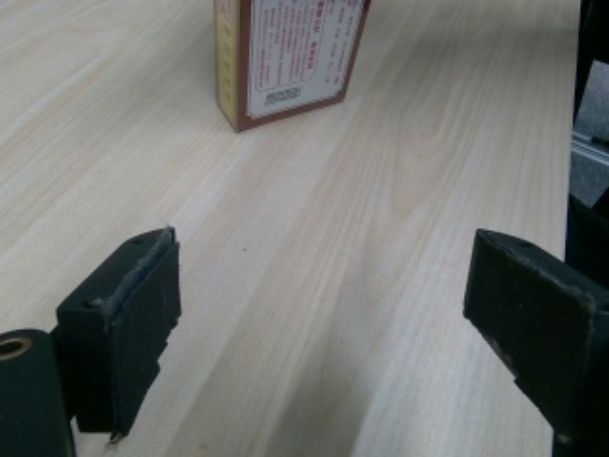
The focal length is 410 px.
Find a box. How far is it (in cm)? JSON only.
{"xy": [288, 40], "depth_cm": 15.8}
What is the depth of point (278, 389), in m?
0.126
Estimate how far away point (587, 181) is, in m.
1.090
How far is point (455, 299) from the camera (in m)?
0.151
